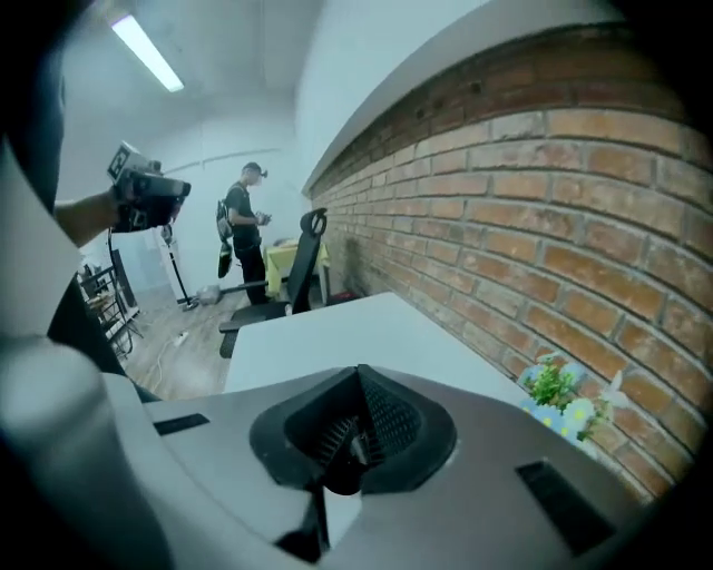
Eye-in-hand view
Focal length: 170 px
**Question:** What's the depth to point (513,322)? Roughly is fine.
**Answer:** 0.28 m

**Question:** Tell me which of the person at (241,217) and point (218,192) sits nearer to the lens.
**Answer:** The person at (241,217)

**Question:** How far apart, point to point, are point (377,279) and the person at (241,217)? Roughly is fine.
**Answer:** 1.49 m

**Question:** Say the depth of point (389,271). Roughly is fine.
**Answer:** 0.72 m

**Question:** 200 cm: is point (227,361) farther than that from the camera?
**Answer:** No

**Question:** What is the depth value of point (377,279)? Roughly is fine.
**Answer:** 0.84 m

